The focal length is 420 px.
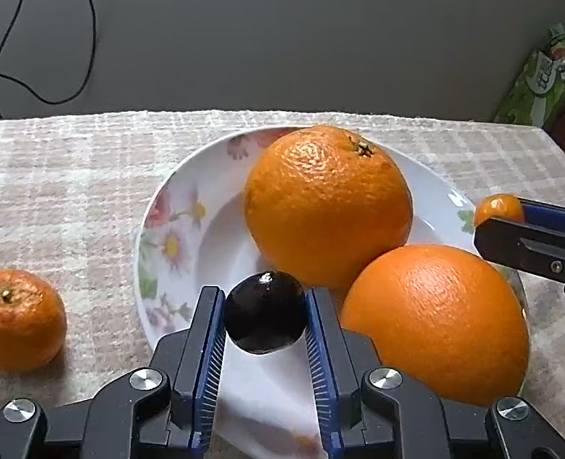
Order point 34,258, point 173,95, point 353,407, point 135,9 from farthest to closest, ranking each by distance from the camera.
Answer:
point 173,95
point 135,9
point 34,258
point 353,407

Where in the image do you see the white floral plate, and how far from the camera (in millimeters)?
(175, 229), 166 millimeters

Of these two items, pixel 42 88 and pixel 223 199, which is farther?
pixel 42 88

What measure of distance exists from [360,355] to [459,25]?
699 millimetres

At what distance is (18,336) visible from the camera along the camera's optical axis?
0.12 metres

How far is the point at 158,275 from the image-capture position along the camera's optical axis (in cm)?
14.9

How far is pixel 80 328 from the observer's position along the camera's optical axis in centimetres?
15.6

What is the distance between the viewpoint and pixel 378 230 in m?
0.16

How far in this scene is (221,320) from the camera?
11.1 centimetres

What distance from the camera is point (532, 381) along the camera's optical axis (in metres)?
0.19

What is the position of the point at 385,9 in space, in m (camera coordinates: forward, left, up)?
(0.552, -0.156, 0.323)

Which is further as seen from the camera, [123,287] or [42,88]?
[42,88]

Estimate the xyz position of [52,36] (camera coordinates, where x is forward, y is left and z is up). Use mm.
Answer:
(415, 278, 227)

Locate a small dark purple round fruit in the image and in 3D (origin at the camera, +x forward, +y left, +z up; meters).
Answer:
[264,313], at (0.112, 0.005, -0.022)

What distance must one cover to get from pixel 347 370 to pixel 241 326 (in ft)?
0.12

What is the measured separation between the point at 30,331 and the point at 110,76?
0.47m

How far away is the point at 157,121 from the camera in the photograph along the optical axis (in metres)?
0.25

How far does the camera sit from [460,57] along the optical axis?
67.3cm

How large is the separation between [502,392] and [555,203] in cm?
27.4

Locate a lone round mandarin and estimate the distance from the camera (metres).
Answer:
(17, 318), 0.120 metres
